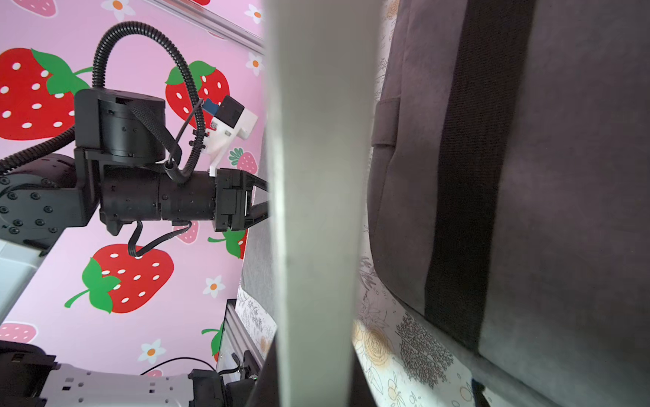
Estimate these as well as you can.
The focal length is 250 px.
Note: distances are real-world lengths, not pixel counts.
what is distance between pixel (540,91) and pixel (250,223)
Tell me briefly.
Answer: The straight-line distance between pixel (540,91) and pixel (250,223) is 28.1 cm.
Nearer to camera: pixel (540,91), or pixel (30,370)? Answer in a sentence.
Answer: Of pixel (30,370) and pixel (540,91), the one nearer the lens is pixel (540,91).
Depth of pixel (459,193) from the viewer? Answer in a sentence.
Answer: The distance from the camera to pixel (459,193) comes out to 14.7 cm.
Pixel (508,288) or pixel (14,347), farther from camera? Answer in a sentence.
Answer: Comparing pixel (508,288) with pixel (14,347), the object at greater depth is pixel (14,347).
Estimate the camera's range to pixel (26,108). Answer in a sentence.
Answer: Seen from the camera, pixel (26,108) lies at a depth of 47.7 cm.
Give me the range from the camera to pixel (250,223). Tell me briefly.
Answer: The z-distance from the camera to pixel (250,223) is 31.1 cm.
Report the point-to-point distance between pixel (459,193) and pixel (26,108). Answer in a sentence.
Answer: The direct distance between pixel (459,193) and pixel (26,108) works out to 79.3 cm.
